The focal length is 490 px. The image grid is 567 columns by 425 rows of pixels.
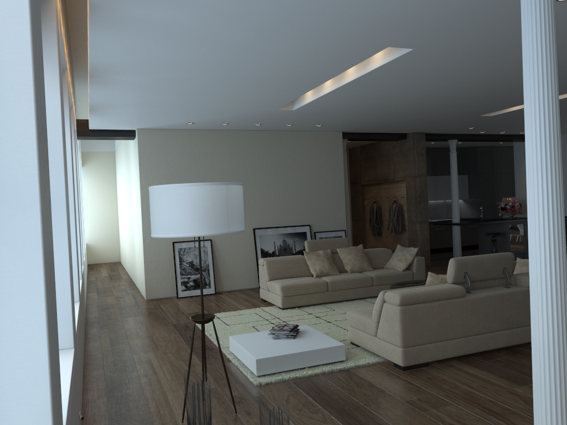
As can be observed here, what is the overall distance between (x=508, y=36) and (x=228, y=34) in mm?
2559

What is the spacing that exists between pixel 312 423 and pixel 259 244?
19.4 feet

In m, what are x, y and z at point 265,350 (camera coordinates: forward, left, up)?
(4.64, 0.17, -1.30)

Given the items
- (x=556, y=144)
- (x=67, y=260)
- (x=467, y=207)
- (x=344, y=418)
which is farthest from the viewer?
(x=467, y=207)

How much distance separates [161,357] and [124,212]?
818cm

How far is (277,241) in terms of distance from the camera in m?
9.40

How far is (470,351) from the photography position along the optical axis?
4.66 m

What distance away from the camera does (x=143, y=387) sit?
4.32m

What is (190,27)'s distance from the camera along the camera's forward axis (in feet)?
12.8

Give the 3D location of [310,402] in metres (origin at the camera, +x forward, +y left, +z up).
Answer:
(3.83, -0.21, -1.48)

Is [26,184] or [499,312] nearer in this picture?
[26,184]

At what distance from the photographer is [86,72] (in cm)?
832

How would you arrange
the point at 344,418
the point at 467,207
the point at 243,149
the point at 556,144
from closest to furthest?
the point at 556,144 < the point at 344,418 < the point at 243,149 < the point at 467,207

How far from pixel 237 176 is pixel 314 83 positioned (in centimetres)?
358

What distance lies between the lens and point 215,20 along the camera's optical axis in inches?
149

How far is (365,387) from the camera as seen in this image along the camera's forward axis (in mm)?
4074

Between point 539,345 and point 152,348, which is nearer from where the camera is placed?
point 539,345

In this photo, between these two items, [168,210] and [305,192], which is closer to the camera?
[168,210]

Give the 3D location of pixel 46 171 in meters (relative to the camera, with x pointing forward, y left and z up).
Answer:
(1.72, 0.83, 0.14)

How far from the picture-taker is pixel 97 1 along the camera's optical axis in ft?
11.0

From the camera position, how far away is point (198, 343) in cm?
564

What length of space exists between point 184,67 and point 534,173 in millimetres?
3638

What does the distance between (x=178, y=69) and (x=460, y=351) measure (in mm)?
3943
